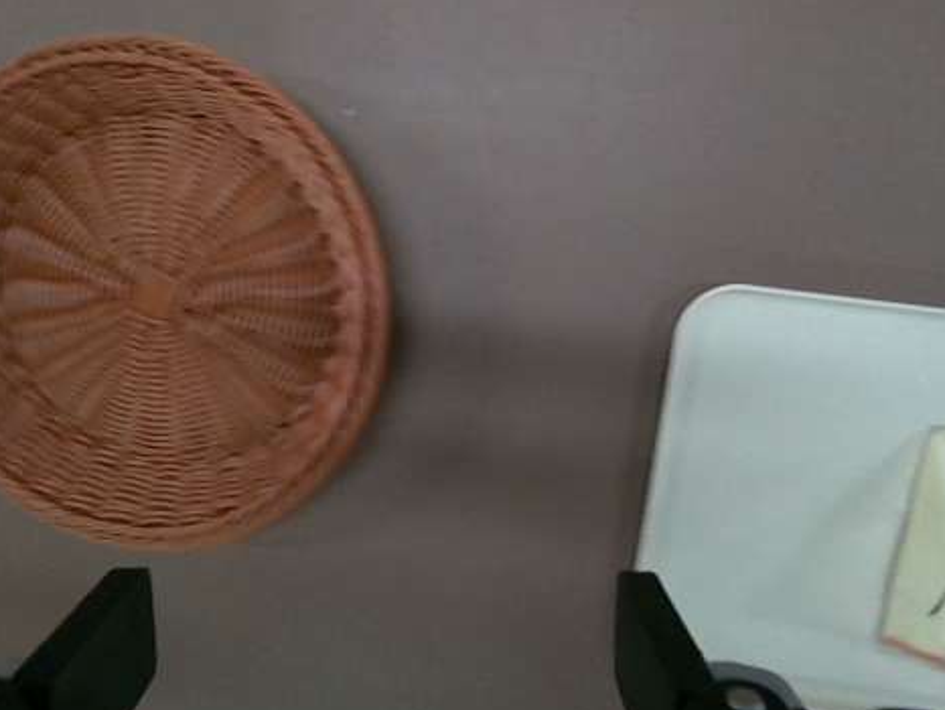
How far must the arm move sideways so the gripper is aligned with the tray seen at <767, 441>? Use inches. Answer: Estimate: 8.2 in to the right.
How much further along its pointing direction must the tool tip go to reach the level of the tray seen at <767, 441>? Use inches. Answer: It's 12.1 in.
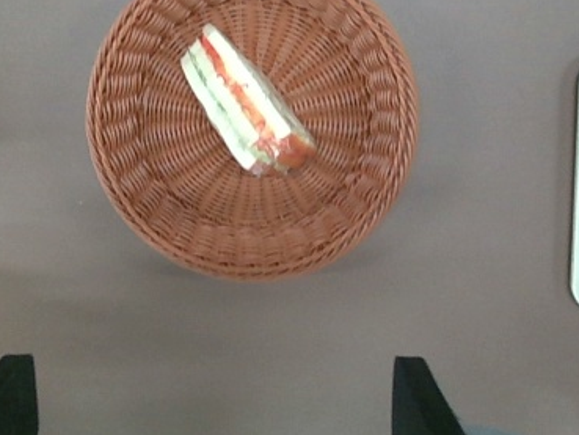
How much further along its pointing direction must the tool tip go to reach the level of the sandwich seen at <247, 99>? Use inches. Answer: It's 13.2 in.
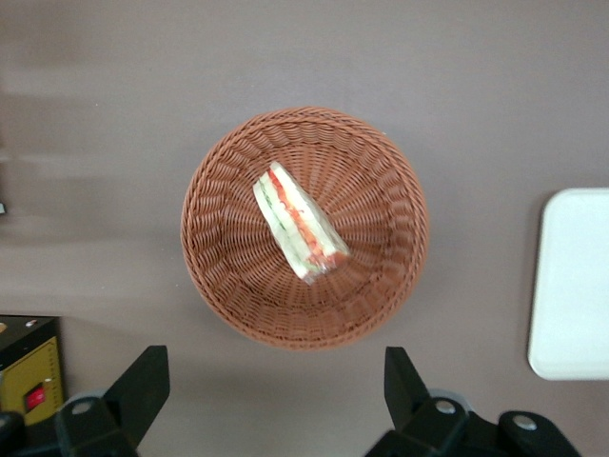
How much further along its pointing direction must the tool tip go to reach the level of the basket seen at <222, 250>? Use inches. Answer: It's 12.7 in.
